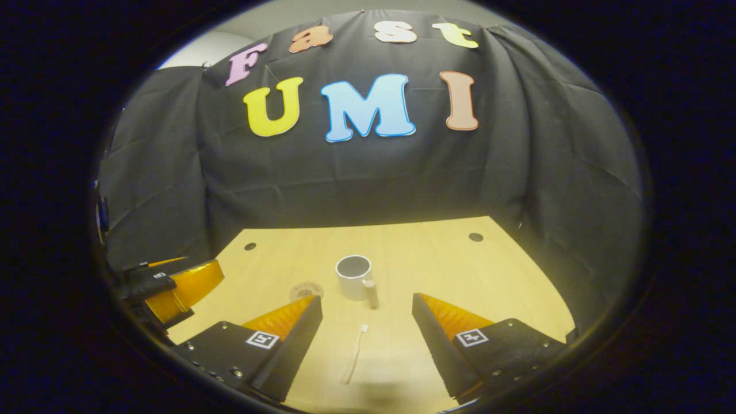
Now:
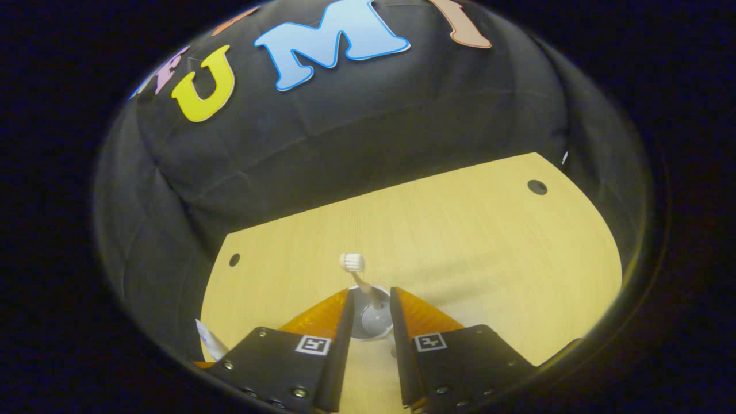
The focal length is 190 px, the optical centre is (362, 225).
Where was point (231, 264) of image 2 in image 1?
[246, 249]
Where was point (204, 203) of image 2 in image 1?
[229, 199]
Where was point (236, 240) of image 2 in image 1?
[252, 234]
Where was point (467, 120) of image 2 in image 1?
[442, 190]
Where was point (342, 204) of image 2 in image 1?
[344, 229]
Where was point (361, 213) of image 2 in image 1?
[355, 236]
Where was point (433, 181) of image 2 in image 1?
[406, 227]
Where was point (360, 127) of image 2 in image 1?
[370, 183]
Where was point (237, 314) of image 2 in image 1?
[245, 277]
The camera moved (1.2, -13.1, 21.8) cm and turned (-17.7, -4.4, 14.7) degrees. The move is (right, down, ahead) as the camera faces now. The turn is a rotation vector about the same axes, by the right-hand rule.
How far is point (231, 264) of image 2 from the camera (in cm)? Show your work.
Same point in image 1: (246, 249)
Lens distortion: too large to triangulate
Depth by eye ≈ 44.7 cm
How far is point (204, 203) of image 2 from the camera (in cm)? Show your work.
Same point in image 1: (229, 199)
Lens distortion: too large to triangulate
Depth by eye ≈ 68.5 cm
